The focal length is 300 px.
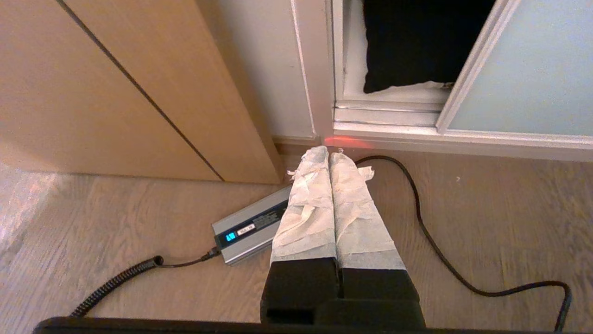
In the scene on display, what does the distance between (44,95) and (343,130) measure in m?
0.626

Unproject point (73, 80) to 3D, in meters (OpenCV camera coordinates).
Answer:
(-0.352, -0.142, 0.480)

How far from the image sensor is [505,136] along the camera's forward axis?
2.395 ft

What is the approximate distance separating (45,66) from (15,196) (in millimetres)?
706

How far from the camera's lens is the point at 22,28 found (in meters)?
0.392

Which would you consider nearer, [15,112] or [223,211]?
[15,112]

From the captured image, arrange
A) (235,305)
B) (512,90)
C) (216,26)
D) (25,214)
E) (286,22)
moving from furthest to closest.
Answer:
(25,214)
(235,305)
(512,90)
(286,22)
(216,26)

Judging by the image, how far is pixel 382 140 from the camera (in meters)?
0.804

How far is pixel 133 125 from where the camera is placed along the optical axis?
59.1 cm

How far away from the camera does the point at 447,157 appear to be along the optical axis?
80.2cm

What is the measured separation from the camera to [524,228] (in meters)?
0.706

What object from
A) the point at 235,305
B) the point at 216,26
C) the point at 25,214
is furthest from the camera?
the point at 25,214

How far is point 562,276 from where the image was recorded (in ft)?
2.150

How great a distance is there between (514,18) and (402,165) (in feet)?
1.359

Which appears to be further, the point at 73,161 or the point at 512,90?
the point at 73,161

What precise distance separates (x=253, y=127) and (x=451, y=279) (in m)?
0.551

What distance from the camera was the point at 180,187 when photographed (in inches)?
34.00

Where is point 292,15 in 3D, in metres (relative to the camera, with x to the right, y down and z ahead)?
(-0.005, -0.243, 0.476)

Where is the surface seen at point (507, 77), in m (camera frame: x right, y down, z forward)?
(0.397, -0.173, 0.563)

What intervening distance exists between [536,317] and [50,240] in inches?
47.78

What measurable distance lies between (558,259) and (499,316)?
0.192m

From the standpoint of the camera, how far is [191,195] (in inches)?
33.50

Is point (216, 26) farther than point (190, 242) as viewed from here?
No
